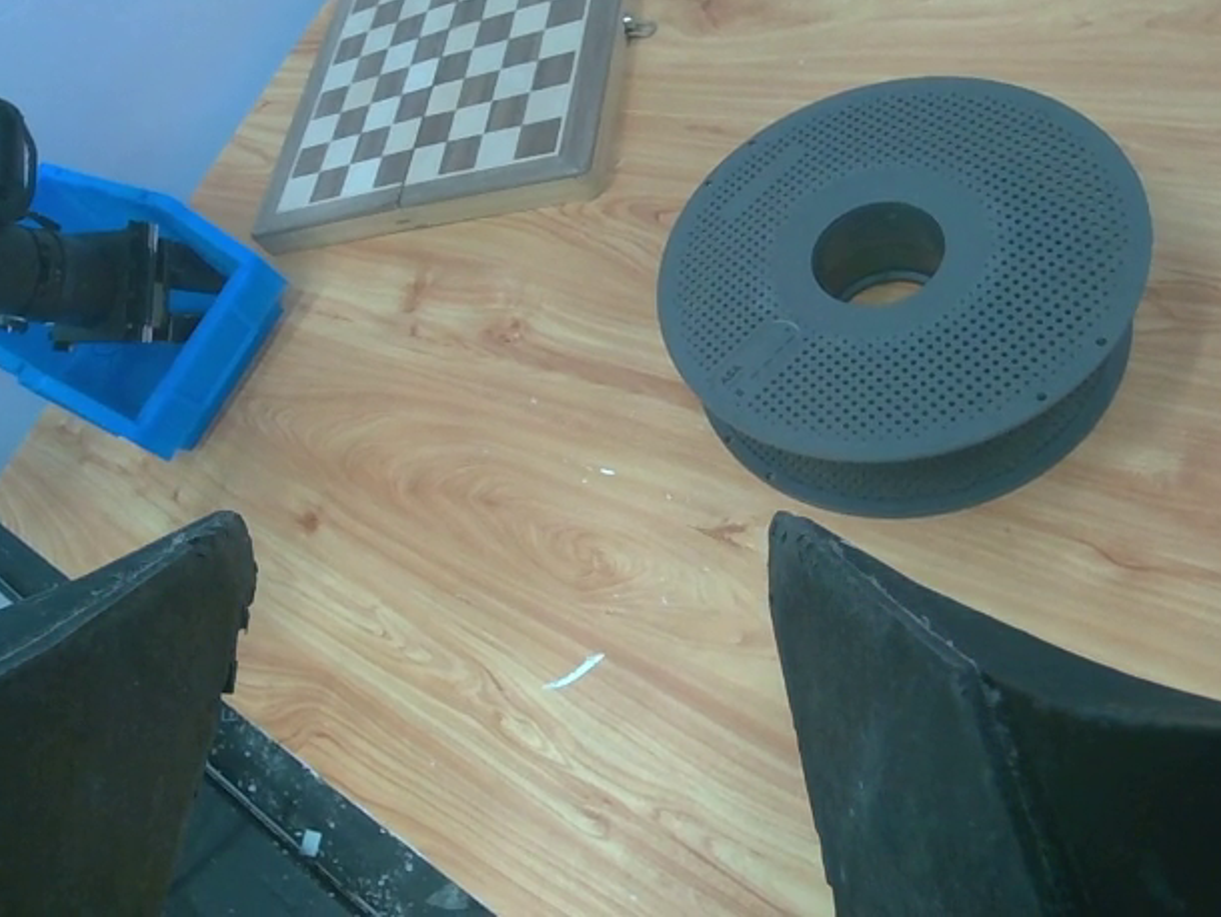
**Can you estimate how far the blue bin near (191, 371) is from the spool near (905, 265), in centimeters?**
Best guess: 44.3 cm.

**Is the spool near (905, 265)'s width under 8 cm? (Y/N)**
N

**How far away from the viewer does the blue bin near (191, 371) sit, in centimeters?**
Roughly 57.7 cm.

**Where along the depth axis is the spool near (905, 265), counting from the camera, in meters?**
Its depth is about 0.409 m.

